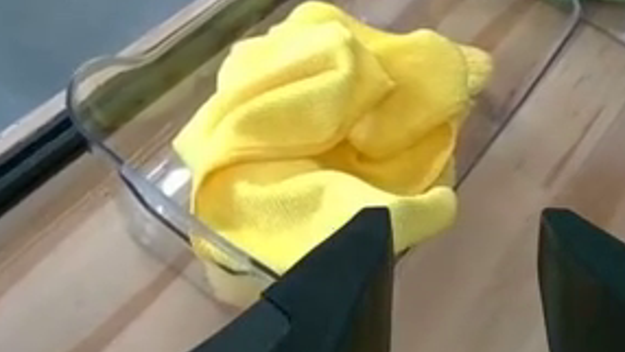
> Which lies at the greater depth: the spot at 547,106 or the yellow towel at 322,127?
the spot at 547,106
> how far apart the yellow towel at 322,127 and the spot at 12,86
133.7 centimetres
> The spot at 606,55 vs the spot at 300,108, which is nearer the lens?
the spot at 300,108
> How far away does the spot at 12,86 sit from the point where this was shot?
152.9 centimetres
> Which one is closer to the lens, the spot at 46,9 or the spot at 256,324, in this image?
the spot at 256,324
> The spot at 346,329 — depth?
6.9 centimetres
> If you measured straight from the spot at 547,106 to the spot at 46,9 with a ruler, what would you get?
142.7 centimetres
